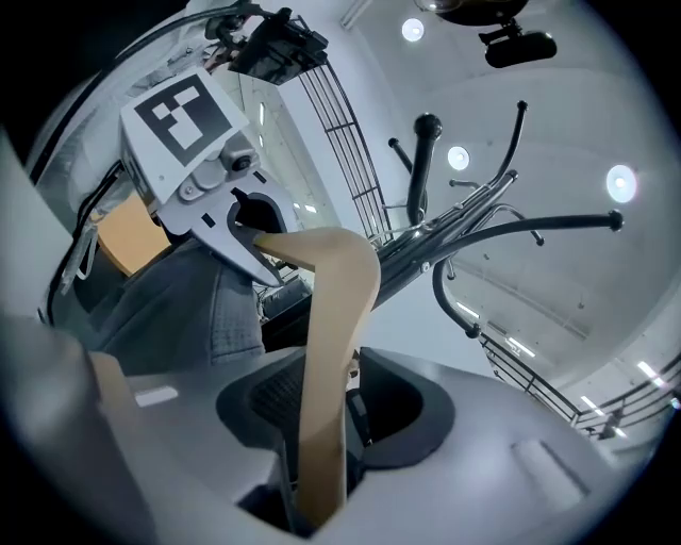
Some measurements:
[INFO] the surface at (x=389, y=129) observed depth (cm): 314
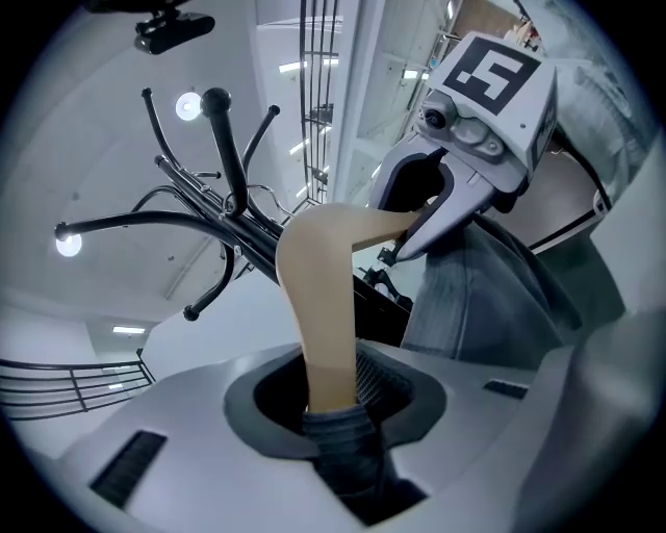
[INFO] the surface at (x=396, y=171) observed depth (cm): 12
